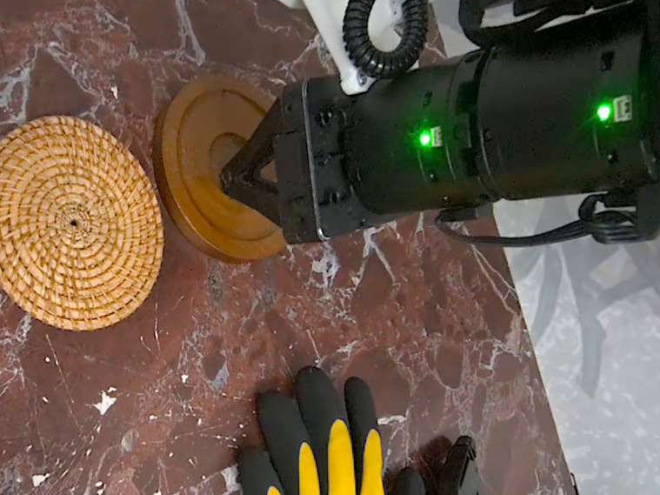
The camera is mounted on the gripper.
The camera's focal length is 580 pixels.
Of the spot at pixel <380, 125> and the spot at pixel <131, 90>, the one farther from the camera is the spot at pixel <131, 90>.
The camera is separated from the spot at pixel <476, 103> by 25.2 centimetres.
Of the spot at pixel <162, 47> and the spot at pixel <65, 88>, the lower depth value goes to the spot at pixel <65, 88>.
The actual distance between the spot at pixel <131, 90> and the spot at pixel <107, 357> is close to 14.8 centimetres.
distance from the spot at pixel <642, 256> to the spot at pixel <65, 88> is roughly 49.8 centimetres
From where the picture was taken, the spot at pixel <107, 357> is about 28.6 centimetres away.
